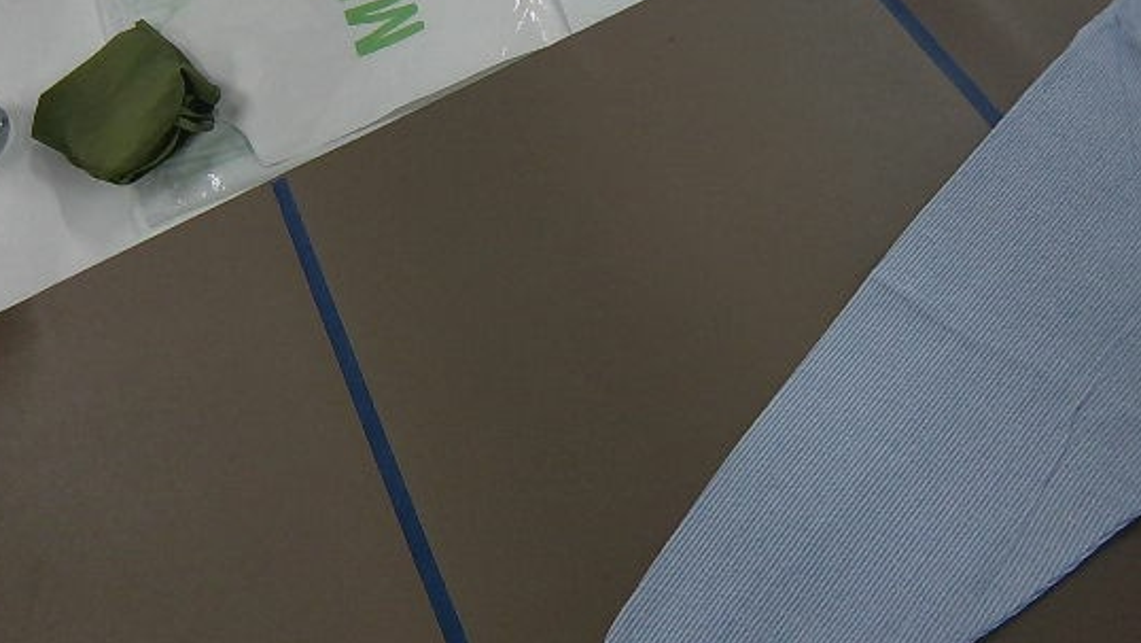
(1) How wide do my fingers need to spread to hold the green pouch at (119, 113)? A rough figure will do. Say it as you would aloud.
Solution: eleven centimetres
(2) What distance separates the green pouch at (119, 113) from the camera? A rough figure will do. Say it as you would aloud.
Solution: seventy-five centimetres
